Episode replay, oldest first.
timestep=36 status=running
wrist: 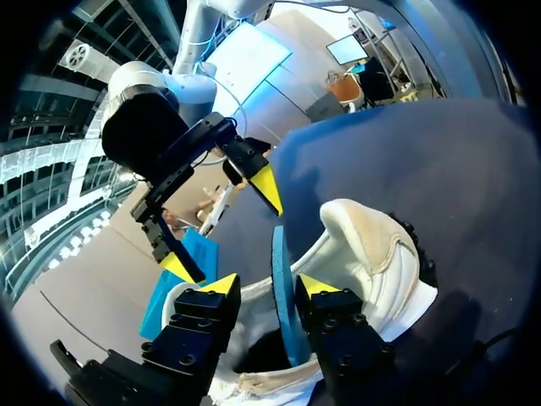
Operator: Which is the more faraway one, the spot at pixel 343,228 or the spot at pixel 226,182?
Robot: The spot at pixel 226,182
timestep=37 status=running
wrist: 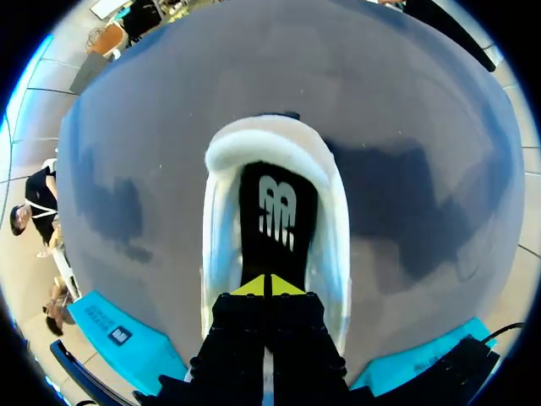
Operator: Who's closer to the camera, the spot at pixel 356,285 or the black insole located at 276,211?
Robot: The black insole located at 276,211
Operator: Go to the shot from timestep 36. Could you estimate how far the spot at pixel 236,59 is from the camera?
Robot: 1.31 meters
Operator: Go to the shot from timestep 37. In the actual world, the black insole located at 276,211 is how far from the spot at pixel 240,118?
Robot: 0.11 meters
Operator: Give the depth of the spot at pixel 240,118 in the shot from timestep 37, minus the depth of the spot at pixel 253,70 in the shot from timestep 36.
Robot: -1.25 meters
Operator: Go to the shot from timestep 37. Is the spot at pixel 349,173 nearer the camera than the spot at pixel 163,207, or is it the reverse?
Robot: The spot at pixel 349,173
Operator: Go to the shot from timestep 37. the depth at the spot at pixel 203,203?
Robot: 0.19 meters
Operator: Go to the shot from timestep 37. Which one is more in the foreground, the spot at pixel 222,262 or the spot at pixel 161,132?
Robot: The spot at pixel 222,262
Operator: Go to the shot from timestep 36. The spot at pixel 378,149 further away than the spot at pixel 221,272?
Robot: No
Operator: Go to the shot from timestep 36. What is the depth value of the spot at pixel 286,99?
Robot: 1.85 meters
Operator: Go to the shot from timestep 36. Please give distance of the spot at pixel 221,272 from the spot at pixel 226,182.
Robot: 1.83 meters
